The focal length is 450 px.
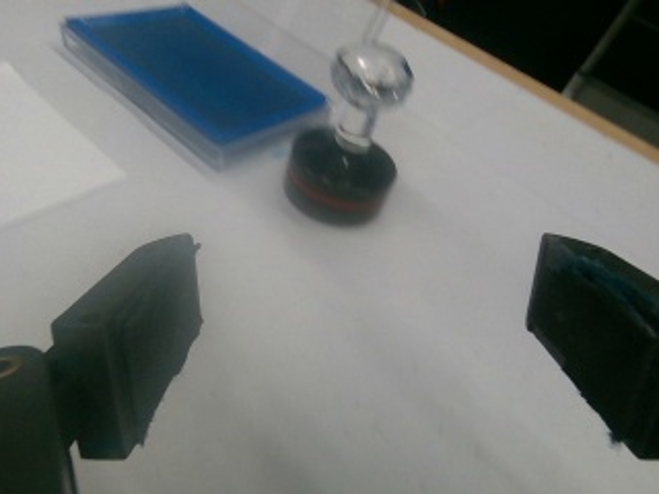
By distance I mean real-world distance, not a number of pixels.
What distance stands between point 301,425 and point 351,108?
126 millimetres

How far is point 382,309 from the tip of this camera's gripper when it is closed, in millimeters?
78

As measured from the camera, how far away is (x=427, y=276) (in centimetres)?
20.7

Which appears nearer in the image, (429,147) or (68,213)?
(68,213)

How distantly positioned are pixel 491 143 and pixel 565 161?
0.06 meters

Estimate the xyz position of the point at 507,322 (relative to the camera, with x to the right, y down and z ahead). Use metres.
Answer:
(0.080, 0.034, 0.201)

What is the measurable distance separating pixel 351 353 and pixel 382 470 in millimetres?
42

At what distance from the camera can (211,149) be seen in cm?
21.4

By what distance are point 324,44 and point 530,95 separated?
0.19 metres

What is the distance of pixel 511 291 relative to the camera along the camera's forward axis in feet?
0.71

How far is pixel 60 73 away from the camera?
24.1 cm

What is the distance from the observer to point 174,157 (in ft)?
0.71

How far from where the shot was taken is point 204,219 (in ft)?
0.64

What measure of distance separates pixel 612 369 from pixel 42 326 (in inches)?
6.24

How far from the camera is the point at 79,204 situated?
0.18 m

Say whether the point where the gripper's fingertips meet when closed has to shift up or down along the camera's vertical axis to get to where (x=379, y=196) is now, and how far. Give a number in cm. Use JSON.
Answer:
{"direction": "up", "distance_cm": 3.2}

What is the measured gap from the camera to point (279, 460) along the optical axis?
137 millimetres

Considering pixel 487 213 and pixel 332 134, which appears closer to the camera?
pixel 332 134

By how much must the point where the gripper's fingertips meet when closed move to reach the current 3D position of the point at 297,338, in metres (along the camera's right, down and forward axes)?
(-0.020, 0.026, 0.055)

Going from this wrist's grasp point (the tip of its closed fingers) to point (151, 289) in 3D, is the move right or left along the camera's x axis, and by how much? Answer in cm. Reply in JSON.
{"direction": "left", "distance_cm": 3.8}

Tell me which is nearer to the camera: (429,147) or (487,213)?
(487,213)

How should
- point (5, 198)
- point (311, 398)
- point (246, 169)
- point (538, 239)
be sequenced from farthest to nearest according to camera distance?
point (538, 239), point (246, 169), point (5, 198), point (311, 398)

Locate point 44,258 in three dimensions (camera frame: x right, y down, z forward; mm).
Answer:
(-104, 4, 162)

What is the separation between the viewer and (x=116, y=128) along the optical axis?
22.2 cm

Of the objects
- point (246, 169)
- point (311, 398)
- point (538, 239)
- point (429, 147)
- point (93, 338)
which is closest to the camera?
point (93, 338)

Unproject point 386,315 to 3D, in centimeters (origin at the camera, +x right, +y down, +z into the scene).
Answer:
(2.4, 2.9, 18.5)

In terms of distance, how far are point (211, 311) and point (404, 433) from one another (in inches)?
3.20
